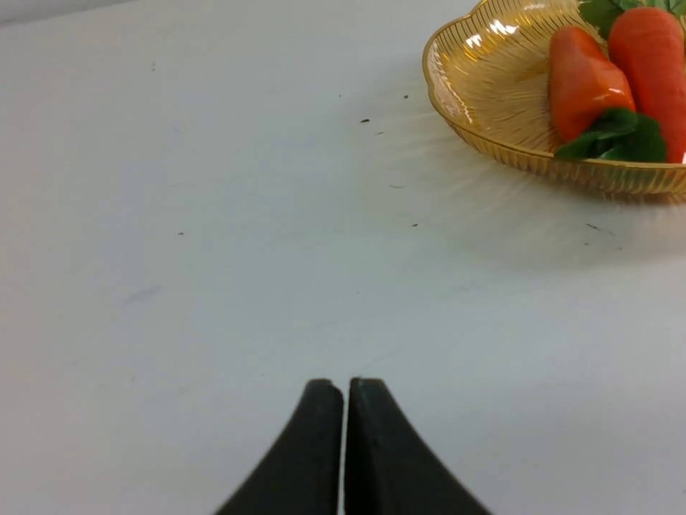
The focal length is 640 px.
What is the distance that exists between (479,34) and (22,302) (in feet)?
1.050

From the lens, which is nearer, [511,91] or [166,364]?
[166,364]

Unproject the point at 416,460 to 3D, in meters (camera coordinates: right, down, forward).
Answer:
(0.010, 0.027, 0.086)

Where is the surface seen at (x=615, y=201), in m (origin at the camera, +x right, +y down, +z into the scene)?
(0.140, -0.029, 0.336)

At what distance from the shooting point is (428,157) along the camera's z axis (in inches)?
15.39

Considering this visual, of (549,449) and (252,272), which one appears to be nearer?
(549,449)

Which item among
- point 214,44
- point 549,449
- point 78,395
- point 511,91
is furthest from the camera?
point 214,44

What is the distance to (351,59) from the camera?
50.9 centimetres

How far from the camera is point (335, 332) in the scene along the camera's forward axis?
0.971 feet

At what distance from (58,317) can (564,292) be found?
251 mm

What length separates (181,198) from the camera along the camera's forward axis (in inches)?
15.68

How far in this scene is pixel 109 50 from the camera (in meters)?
0.601

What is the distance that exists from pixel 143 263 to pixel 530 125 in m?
0.238

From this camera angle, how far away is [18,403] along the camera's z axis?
293mm

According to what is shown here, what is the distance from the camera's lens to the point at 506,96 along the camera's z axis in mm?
408

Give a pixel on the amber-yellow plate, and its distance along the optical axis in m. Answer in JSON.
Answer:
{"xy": [484, 94], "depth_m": 0.407}

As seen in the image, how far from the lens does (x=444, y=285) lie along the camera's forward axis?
0.308 meters

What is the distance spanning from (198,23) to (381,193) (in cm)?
34.6
